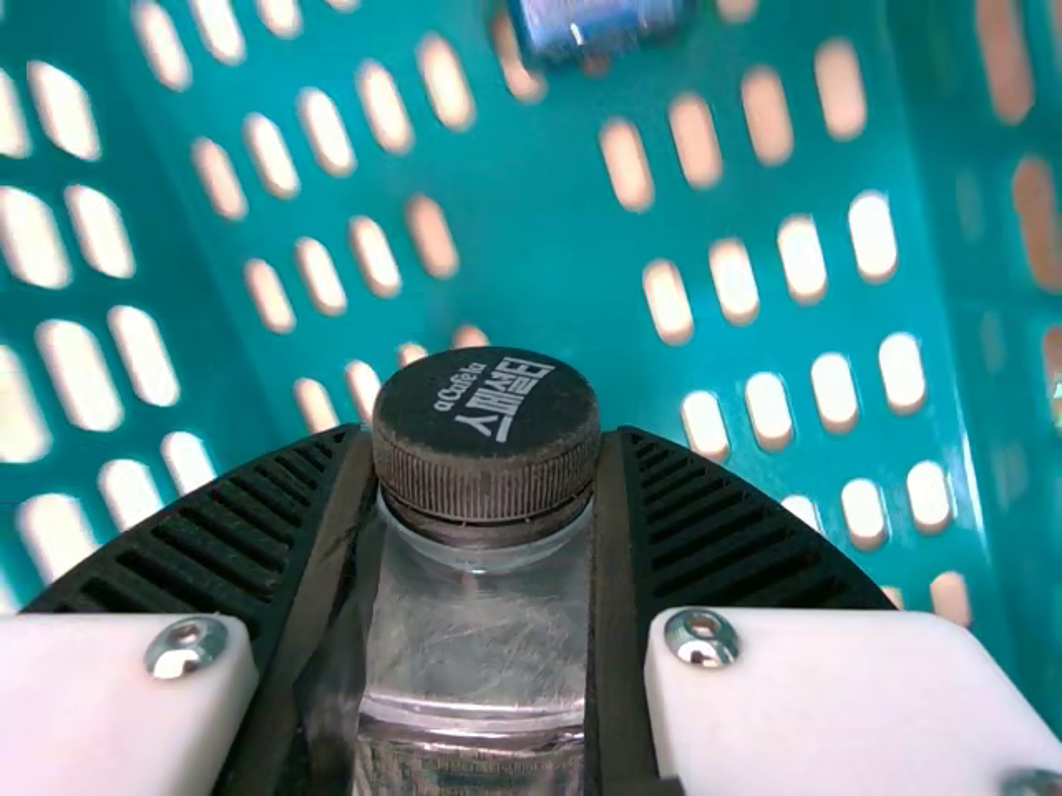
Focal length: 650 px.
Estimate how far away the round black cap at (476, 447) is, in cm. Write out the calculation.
Actual size ≈ 3.7 cm
Opposite edges: (374, 447), (598, 447)
Apparent size = 598 - 374 = 224 px
Distance = focal length × actual size / apparent size = 650 × 3.7 / 224 = 10.7 cm
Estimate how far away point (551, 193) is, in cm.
17.2
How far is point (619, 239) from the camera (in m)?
0.17
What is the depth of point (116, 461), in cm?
14.9
